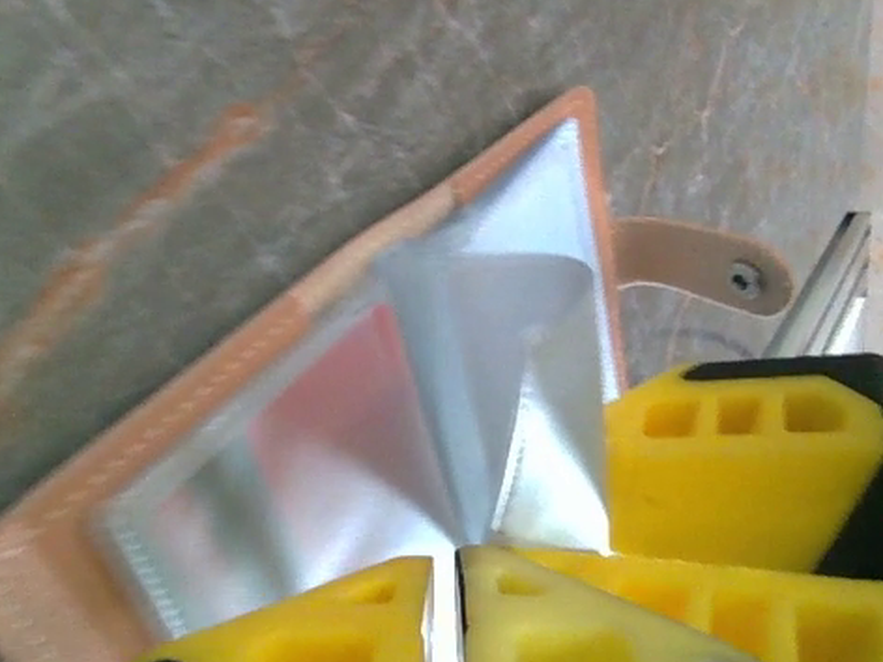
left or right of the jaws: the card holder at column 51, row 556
Left

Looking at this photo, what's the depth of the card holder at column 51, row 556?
8.7 centimeters

